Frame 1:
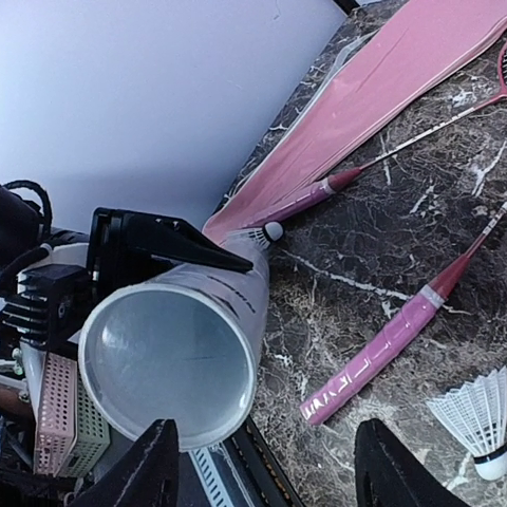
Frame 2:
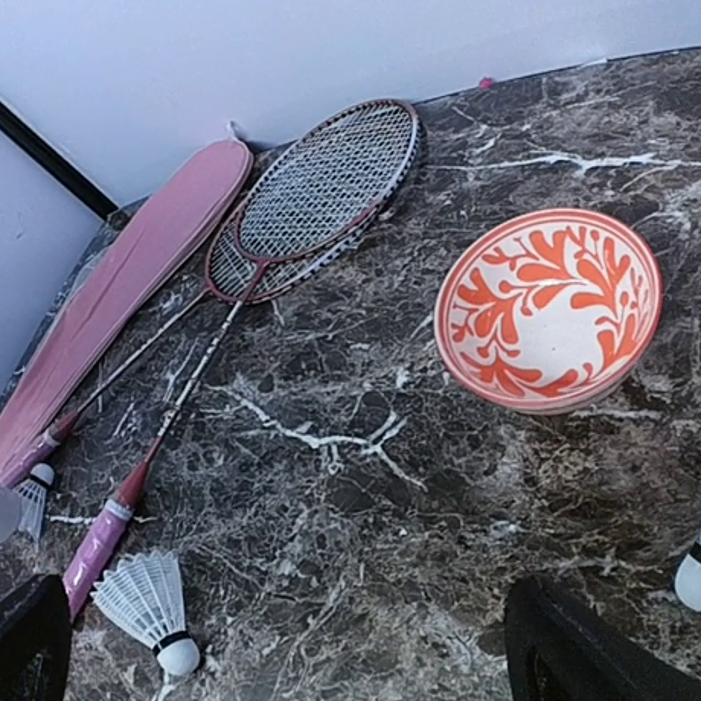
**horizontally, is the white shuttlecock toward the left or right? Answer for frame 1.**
Right

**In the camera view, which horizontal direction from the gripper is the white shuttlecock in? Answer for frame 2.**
Left

